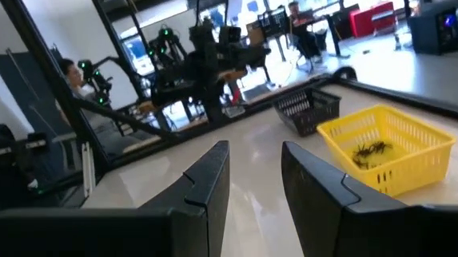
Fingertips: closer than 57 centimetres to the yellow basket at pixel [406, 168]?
Yes.
